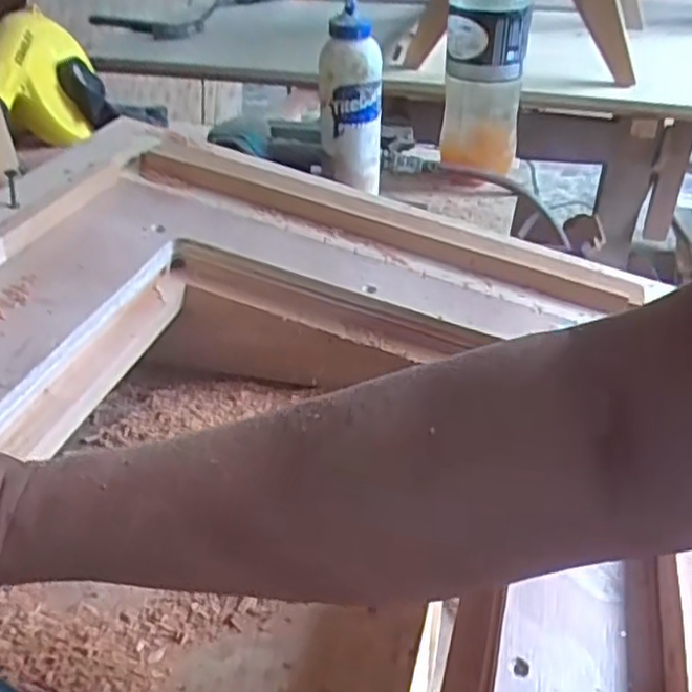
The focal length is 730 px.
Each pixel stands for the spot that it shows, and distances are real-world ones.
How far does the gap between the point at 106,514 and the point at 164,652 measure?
161 millimetres

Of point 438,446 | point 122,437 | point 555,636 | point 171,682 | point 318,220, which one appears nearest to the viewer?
point 438,446

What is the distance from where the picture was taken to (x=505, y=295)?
53.8cm

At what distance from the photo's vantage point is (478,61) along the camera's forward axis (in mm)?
783

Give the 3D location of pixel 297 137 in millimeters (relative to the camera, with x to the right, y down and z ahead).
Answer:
(-60, -256, 906)

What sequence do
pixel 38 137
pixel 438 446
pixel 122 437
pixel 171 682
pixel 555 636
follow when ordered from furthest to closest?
pixel 38 137 > pixel 122 437 > pixel 171 682 > pixel 555 636 > pixel 438 446

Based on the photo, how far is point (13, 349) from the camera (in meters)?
0.405

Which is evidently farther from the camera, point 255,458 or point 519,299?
point 519,299

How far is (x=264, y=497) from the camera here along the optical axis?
0.266 m

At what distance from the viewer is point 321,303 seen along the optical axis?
51.7cm

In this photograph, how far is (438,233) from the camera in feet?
1.847

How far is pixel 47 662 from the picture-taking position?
379mm

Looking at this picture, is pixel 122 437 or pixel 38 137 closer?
pixel 122 437

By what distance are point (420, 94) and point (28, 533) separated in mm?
1402

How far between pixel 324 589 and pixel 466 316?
277 mm

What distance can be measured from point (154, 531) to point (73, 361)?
18.8cm

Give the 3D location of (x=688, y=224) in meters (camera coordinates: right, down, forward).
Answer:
(1.097, -0.388, 2.314)

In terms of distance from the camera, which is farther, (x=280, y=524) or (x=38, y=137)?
(x=38, y=137)

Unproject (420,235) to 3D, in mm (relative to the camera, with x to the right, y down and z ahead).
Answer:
(57, -84, 557)

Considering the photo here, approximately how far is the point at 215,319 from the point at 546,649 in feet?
1.077

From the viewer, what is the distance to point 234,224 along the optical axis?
55.0 centimetres

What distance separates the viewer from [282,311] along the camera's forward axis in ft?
1.689

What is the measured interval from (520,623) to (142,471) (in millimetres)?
182
